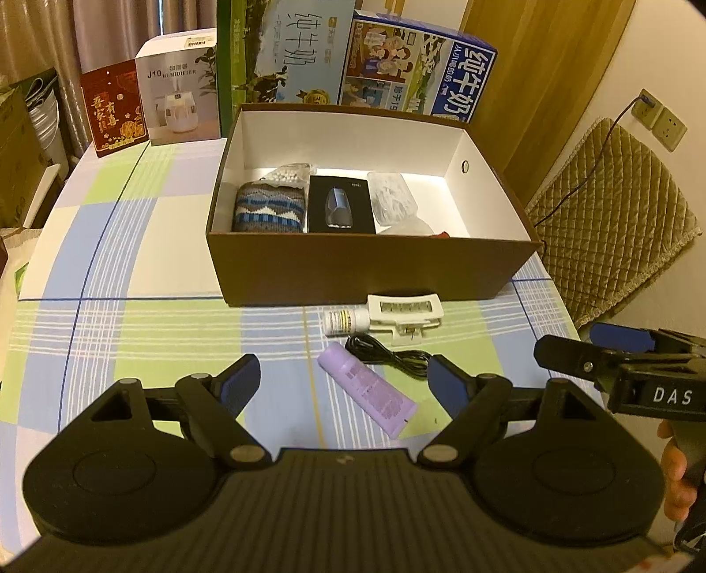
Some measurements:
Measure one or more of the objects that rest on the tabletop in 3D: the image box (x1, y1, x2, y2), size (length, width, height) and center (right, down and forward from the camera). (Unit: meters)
1. purple squeeze tube: [318, 342, 418, 439], [0.108, 0.039, 0.027], [0.012, 0.103, 0.312] m
2. black coiled cable: [345, 334, 432, 380], [0.089, 0.023, 0.028], [0.036, 0.073, 0.335] m

